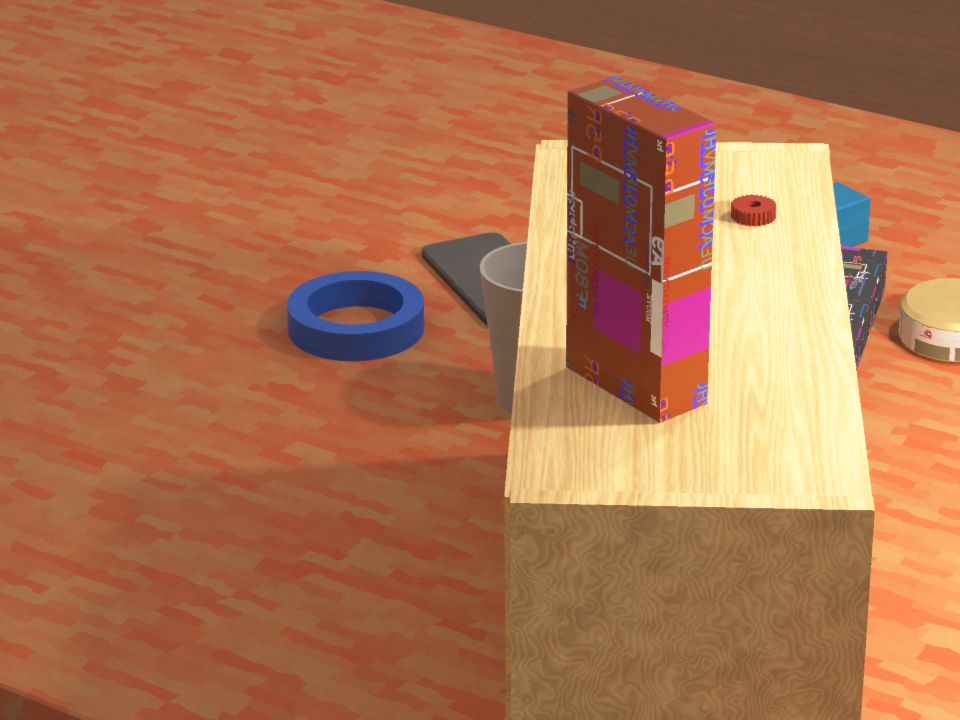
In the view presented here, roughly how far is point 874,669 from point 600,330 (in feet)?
1.14

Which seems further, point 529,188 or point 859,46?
point 859,46

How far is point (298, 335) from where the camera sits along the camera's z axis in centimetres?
222.0

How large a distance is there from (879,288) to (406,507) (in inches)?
18.59

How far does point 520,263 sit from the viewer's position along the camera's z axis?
2.14 m

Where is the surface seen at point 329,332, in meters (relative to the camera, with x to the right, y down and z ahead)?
(-0.116, -0.021, 2.198)

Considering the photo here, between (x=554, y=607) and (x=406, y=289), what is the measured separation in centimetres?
71.7

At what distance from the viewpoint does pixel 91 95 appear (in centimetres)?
266.6

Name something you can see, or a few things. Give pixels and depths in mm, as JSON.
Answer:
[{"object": "box", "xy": [639, 246], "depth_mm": 1583}]

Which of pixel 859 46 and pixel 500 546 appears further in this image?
pixel 859 46

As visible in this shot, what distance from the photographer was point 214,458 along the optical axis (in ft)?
6.82

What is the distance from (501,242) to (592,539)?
0.84 metres

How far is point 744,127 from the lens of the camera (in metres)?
2.59

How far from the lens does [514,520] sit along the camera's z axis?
155.0 centimetres

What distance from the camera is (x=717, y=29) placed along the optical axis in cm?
493.9

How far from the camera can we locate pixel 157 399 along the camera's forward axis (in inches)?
84.89

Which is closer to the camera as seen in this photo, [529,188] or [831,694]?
[831,694]

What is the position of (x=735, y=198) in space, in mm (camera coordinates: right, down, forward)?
(166, -105, 1858)
